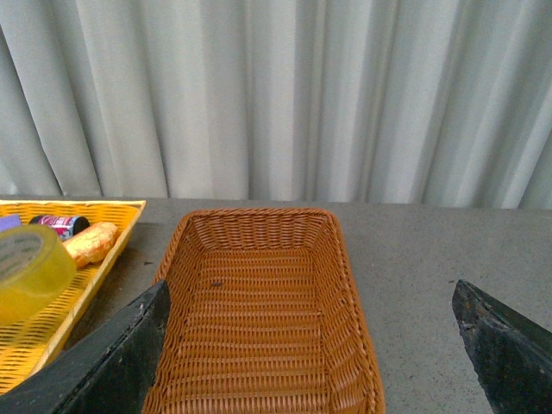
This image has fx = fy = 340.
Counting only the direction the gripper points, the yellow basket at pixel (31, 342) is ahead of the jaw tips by 19.5 centimetres.
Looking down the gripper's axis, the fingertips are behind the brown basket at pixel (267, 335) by 20.3 centimetres.
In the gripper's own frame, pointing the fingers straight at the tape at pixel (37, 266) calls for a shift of 25.7 centimetres to the left and 15.7 centimetres down.
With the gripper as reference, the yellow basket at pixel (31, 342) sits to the left.
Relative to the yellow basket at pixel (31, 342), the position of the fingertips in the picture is higher.
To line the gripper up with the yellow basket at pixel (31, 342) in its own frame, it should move 30.0 centimetres to the left and 26.8 centimetres down.
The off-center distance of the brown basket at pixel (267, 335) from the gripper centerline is 1.9 centimetres to the left.
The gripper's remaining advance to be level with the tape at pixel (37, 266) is 20.0 centimetres.
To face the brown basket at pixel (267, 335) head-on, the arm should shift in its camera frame down.
